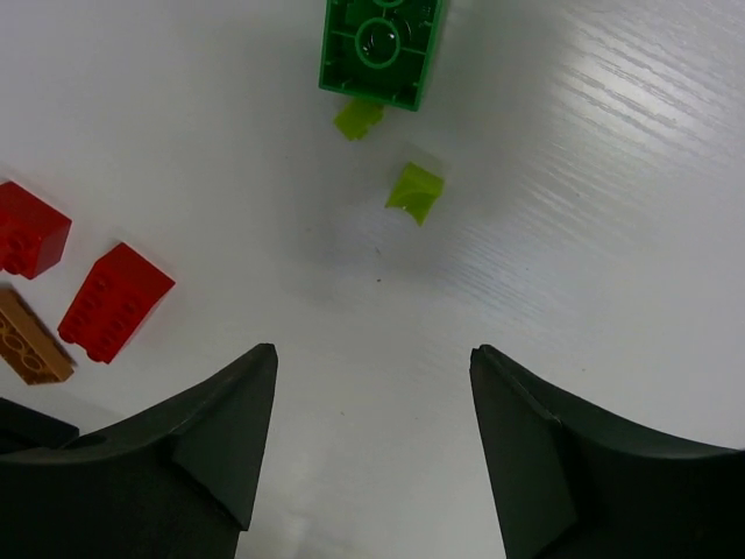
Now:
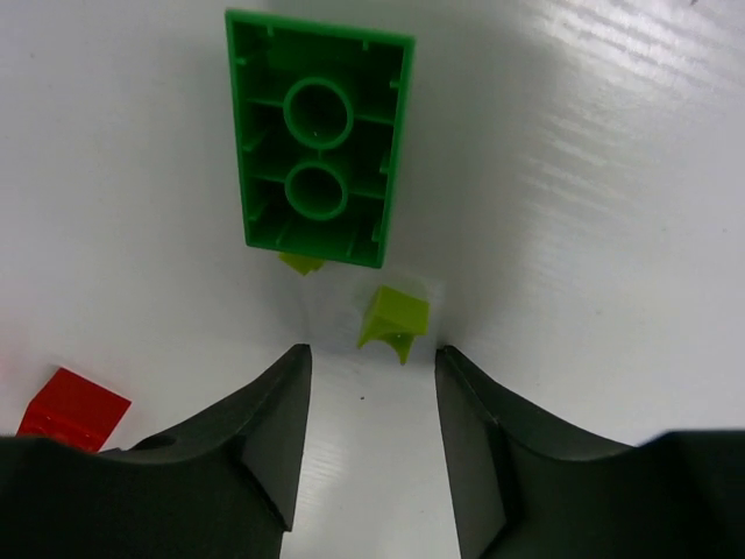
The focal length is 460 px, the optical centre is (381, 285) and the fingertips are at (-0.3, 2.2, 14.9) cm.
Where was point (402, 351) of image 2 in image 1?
[419, 214]
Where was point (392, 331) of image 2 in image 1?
[415, 191]
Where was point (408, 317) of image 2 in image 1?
[427, 183]
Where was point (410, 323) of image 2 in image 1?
[429, 187]
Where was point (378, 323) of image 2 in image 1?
[403, 185]
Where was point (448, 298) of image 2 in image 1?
[462, 173]
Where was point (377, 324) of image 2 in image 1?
[403, 186]
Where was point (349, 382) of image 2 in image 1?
[369, 261]
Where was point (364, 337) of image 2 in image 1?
[392, 196]
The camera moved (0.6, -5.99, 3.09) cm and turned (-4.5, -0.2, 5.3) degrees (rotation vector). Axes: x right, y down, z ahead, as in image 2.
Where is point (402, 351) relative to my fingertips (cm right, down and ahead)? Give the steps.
In image 1: (419, 214)
Lens distortion: small
Corrected for the turn = (419, 214) rotated by (4.5, 0.2, -5.3) degrees = (413, 173)
Disparity in y = 173 − 351 = -178 px
Pixels from centre = 173 − 285 = -112 px
Depth = (focal length × move down − pixels from centre × move ahead) ÷ disparity = (460 × (-5.99) − (-112) × 3.09) ÷ (-178) = (-2755.4 − (-346.08)) ÷ (-178) = -2409.32 ÷ (-178) = 13.5 cm
Right of the camera = (x − centre x) × depth ÷ focal length = (402 − 381) × 13.5 ÷ 460 = 0.6 cm
Down from the camera = (y − centre y) × depth ÷ focal length = (351 − 285) × 13.5 ÷ 460 = 1.9 cm
From the fingertips = (right, down, depth) − fingertips = (0.6, 1.9, 13.5) − (-0.3, 2.2, 14.9) = (0.9, -0.3, -1.4) cm
Is that point where the fingertips would close? maybe
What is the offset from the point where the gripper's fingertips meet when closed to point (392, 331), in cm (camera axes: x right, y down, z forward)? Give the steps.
In image 1: (415, 191)
Lens distortion: small
Corrected for the turn = (415, 191) rotated by (4.5, 0.2, -5.3) degrees = (407, 150)
Disparity in y = 150 − 331 = -181 px
Pixels from centre = 150 − 285 = -135 px
Depth = (focal length × move down − pixels from centre × move ahead) ÷ disparity = (460 × (-5.99) − (-135) × 3.09) ÷ (-181) = (-2755.4 − (-417.15)) ÷ (-181) = -2338.25 ÷ (-181) = 12.9 cm
Right of the camera = (x − centre x) × depth ÷ focal length = (392 − 381) × 12.9 ÷ 460 = 0.3 cm
Down from the camera = (y − centre y) × depth ÷ focal length = (331 − 285) × 12.9 ÷ 460 = 1.3 cm
From the fingertips = (right, down, depth) − fingertips = (0.3, 1.3, 12.9) − (-0.3, 2.2, 14.9) = (0.6, -0.9, -2.0) cm
Is that point where the fingertips would close? no
